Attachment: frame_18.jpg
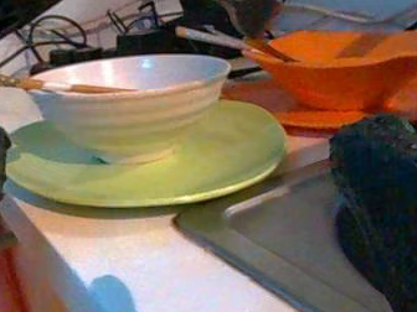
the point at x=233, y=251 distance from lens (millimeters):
262
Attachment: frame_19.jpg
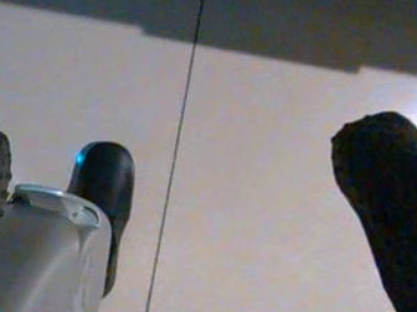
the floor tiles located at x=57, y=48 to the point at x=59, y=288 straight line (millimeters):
440
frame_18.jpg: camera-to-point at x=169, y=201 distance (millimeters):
281
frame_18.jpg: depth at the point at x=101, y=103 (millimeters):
309
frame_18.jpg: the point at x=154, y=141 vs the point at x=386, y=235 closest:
point at x=386, y=235
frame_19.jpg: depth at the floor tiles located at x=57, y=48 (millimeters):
585
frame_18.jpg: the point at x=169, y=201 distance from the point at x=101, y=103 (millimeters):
79
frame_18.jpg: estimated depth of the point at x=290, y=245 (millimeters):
267
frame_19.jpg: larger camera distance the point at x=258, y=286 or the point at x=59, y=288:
point at x=258, y=286
